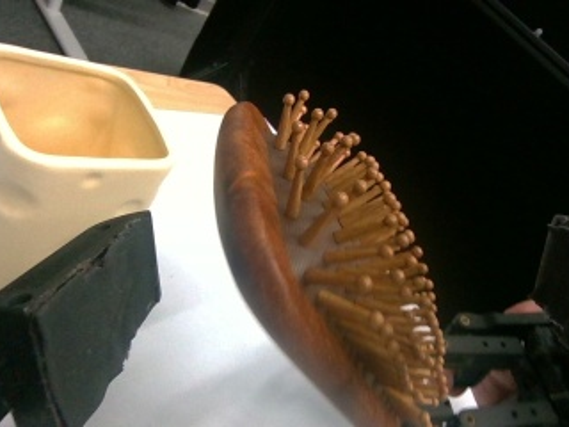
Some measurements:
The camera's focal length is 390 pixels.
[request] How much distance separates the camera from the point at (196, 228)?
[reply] 35.1 centimetres
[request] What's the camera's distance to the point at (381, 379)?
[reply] 10.7 centimetres
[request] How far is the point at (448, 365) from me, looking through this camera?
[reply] 20.6 centimetres
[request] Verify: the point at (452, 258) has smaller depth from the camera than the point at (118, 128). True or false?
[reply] False
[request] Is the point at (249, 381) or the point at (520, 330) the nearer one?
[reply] The point at (520, 330)
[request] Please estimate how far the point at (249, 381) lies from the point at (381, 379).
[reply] 19.6 centimetres
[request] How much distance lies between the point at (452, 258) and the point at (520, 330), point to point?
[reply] 96.7 centimetres
